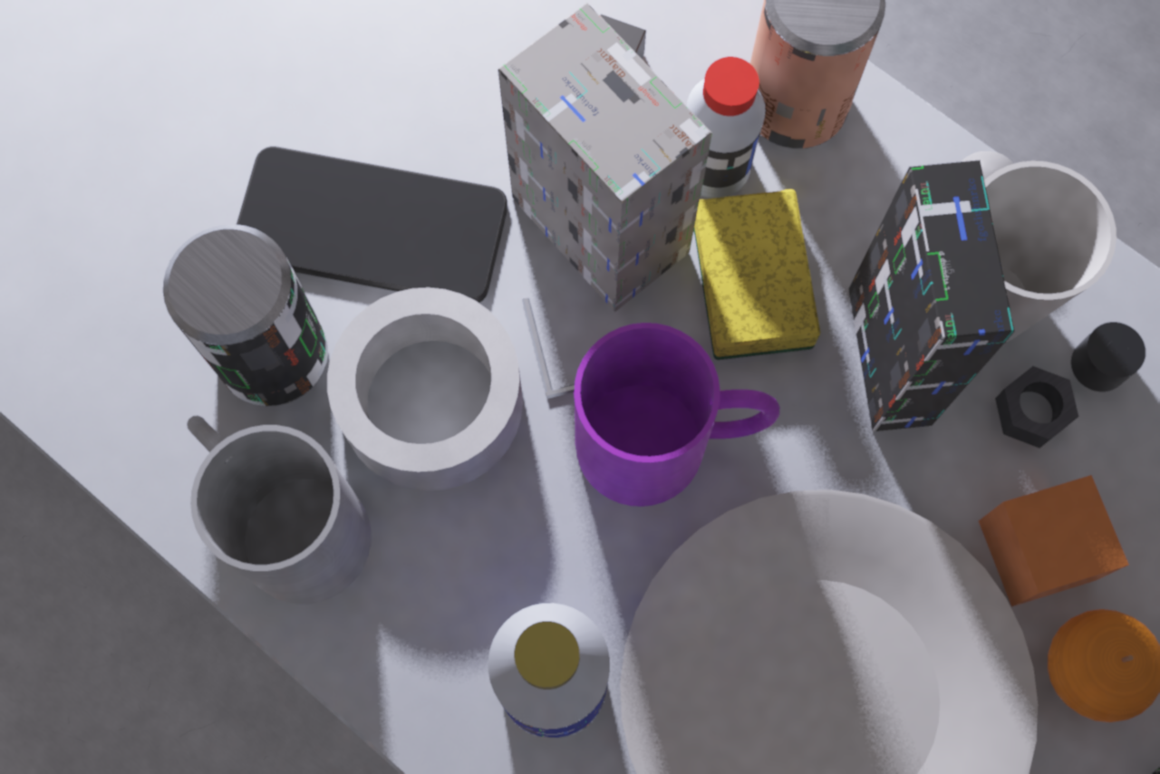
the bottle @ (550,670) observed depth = 65.8 centimeters.
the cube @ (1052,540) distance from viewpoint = 77.6 centimeters.
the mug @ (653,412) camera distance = 84.6 centimeters.
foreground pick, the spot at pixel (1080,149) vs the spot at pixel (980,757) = The spot at pixel (980,757).
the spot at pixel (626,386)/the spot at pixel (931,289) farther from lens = The spot at pixel (626,386).
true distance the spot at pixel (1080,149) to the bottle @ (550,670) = 123.6 centimeters.
